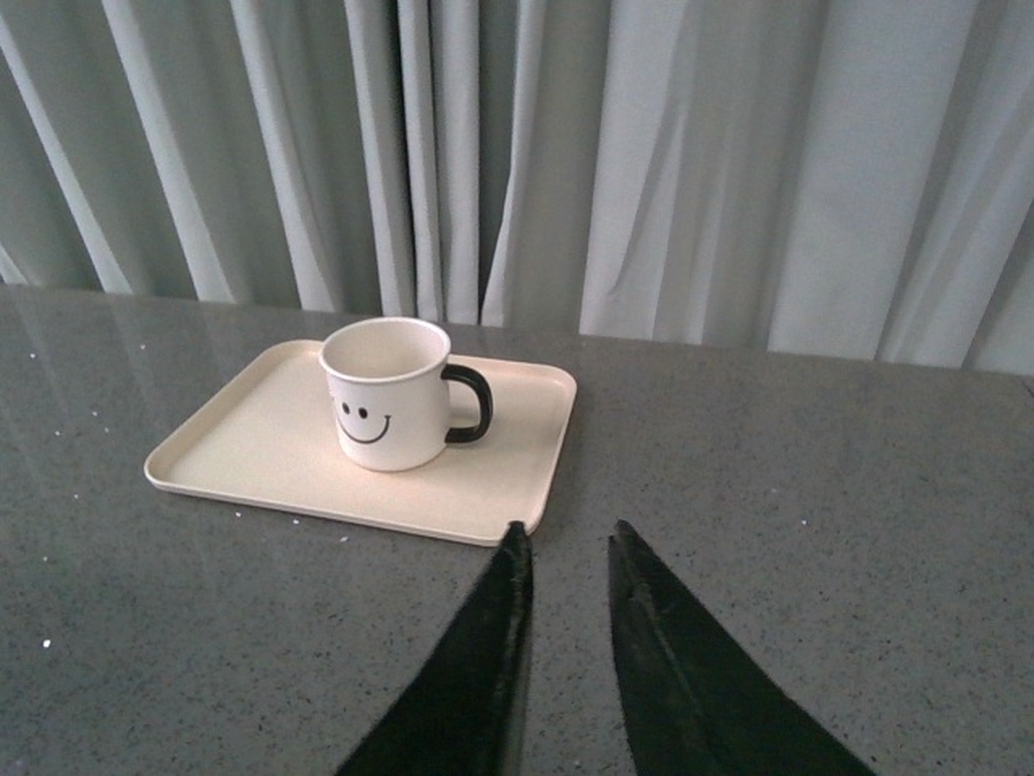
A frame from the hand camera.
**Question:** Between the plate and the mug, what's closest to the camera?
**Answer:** the mug

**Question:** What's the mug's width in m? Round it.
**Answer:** 0.11 metres

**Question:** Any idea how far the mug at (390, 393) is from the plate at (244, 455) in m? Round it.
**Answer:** 0.16 metres

